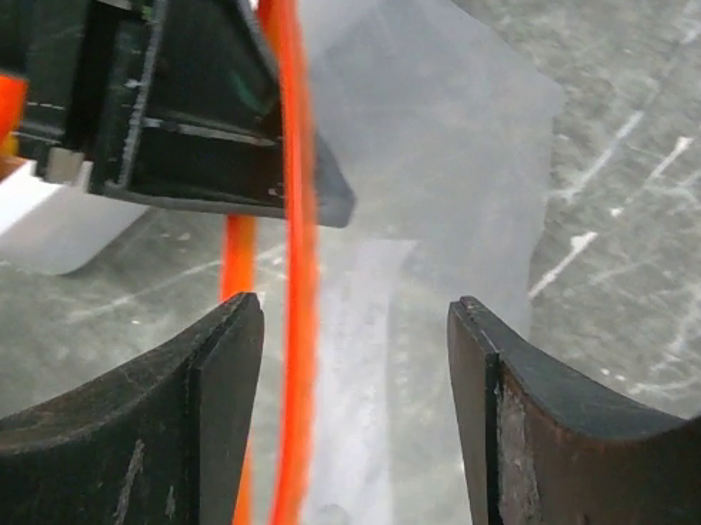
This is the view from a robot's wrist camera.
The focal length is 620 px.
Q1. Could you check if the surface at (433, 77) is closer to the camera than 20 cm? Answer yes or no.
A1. no

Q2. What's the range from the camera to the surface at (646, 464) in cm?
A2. The surface at (646, 464) appears at a camera distance of 4.3 cm.

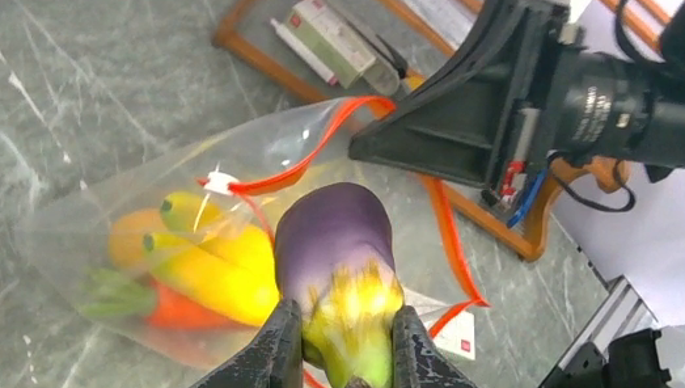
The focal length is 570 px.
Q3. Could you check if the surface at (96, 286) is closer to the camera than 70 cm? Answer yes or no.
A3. yes

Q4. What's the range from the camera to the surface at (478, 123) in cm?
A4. The surface at (478, 123) appears at a camera distance of 31.4 cm.

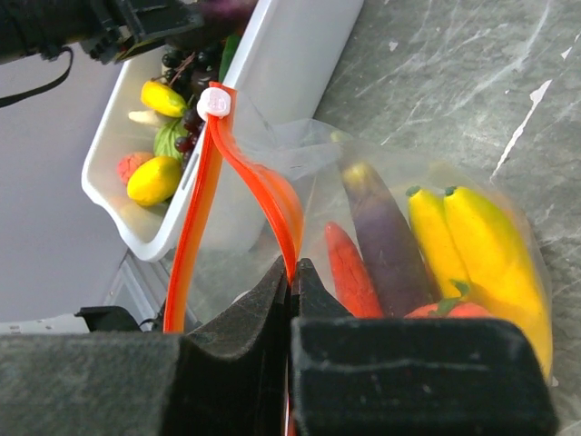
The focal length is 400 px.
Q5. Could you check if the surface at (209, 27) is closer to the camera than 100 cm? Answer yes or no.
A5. yes

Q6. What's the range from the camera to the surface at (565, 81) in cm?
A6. The surface at (565, 81) appears at a camera distance of 30.9 cm.

